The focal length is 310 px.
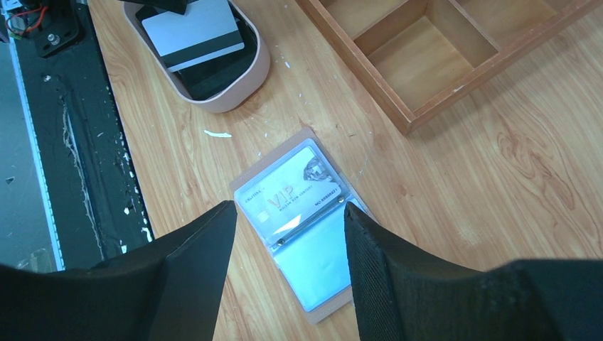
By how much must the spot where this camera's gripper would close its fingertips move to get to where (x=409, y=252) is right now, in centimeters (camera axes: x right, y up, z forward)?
(3.7, -0.4, -6.3)

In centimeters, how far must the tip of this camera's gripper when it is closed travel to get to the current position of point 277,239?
15.0

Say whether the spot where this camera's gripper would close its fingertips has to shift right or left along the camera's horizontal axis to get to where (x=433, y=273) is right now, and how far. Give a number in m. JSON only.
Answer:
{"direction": "right", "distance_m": 0.035}

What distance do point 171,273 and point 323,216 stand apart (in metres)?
0.217

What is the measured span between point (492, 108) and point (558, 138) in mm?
58

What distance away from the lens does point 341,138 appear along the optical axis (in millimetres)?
304

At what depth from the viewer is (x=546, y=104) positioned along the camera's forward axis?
0.267m

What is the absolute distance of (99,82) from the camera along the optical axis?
0.386 meters

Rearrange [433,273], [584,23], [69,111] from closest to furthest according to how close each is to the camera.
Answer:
[433,273] < [584,23] < [69,111]

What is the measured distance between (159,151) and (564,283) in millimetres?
372

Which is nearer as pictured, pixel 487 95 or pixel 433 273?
pixel 433 273

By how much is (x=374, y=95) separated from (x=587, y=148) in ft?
0.599

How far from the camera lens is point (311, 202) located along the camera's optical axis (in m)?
0.287

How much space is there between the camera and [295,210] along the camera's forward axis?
0.948ft

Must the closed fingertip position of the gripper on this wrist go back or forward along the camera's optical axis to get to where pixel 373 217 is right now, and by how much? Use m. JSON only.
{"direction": "forward", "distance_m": 0.134}

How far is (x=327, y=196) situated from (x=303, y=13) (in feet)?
0.665

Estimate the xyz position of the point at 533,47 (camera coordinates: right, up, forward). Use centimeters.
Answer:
(20.5, 10.6, 26.5)

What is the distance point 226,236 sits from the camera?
13.2 cm

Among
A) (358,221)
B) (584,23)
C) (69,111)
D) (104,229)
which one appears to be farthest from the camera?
(69,111)

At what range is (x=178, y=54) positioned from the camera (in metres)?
0.301

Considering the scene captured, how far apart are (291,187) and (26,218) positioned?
347 mm

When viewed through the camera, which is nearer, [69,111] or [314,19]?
[314,19]

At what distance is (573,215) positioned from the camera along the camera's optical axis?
25.0 cm

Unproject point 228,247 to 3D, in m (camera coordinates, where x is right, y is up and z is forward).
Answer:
(-0.031, -0.035, 0.135)

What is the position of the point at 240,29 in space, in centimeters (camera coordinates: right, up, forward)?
(-6.0, 14.4, 31.5)

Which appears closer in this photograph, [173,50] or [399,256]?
[399,256]

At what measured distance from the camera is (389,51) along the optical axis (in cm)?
30.3
